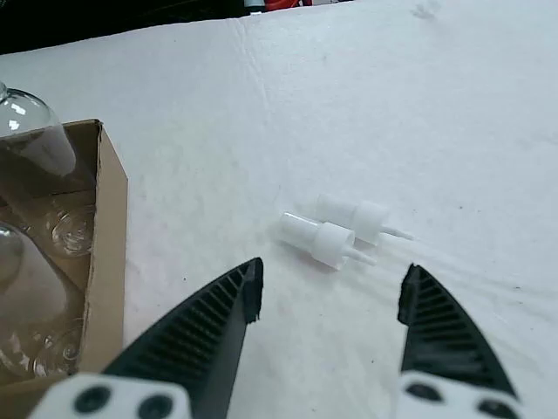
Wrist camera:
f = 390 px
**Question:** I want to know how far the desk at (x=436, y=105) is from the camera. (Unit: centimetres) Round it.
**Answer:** 30 centimetres

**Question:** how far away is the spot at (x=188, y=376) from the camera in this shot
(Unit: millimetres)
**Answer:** 82 millimetres

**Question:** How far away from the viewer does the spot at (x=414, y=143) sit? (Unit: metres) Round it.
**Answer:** 0.28 metres

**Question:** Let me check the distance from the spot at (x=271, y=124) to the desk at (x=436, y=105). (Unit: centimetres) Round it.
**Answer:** 13 centimetres

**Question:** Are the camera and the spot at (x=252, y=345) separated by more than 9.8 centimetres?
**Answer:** Yep

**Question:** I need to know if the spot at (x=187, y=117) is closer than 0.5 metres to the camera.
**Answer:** Yep

